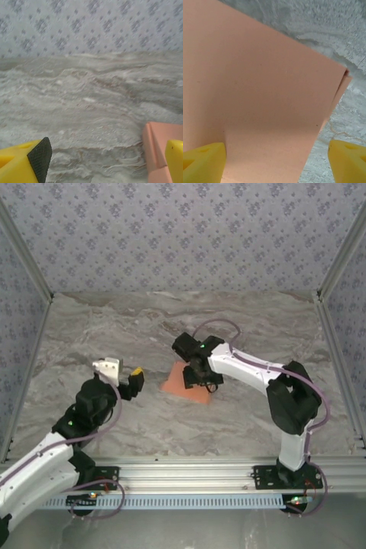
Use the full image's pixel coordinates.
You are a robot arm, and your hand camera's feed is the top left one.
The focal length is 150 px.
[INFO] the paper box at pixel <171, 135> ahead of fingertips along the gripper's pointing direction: 14.3 centimetres
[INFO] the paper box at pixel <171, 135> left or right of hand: Right
